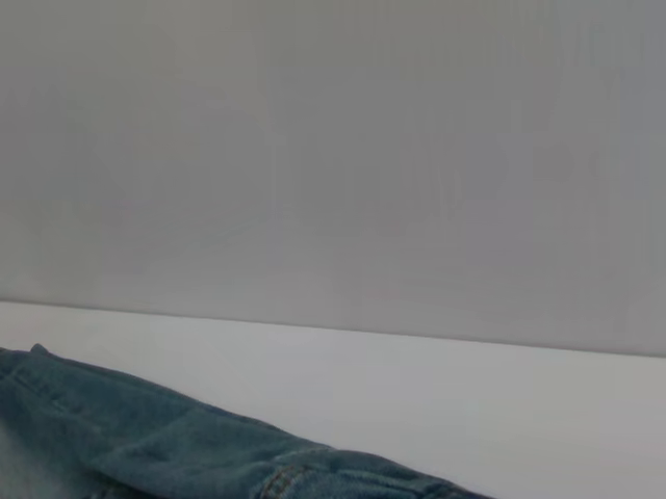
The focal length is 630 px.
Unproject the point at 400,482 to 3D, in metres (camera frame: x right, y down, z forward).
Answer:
(0.021, 0.083, 0.226)

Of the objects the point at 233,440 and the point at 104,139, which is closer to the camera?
the point at 233,440

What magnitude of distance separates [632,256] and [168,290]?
0.375 metres

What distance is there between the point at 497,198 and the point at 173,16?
23.6 centimetres

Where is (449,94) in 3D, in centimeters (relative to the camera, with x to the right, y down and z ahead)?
(5.9, -8.5, 34.2)

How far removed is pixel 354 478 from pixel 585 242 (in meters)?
0.191

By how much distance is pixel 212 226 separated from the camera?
48.4 centimetres

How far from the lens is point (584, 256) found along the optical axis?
0.348 meters

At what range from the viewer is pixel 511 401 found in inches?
13.60

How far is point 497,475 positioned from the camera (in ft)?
0.982

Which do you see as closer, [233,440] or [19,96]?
[233,440]

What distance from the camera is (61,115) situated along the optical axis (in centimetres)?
51.0

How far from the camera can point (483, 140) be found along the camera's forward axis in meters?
0.345

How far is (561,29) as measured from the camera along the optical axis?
30.0 cm

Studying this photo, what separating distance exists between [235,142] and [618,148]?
241 mm

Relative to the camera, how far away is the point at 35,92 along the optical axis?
0.512m

